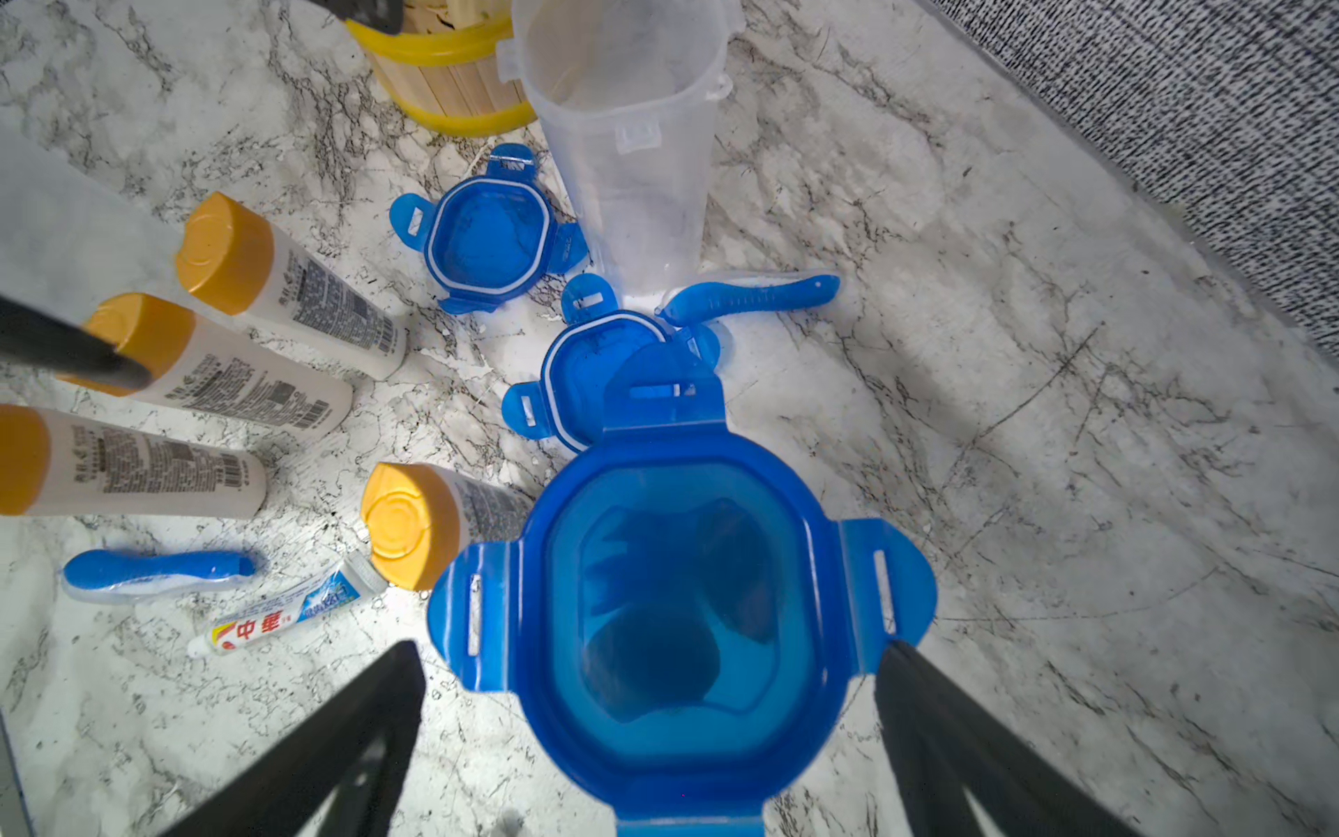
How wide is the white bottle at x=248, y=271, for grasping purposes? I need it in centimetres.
3.8
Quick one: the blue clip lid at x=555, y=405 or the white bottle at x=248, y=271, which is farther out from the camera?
blue clip lid
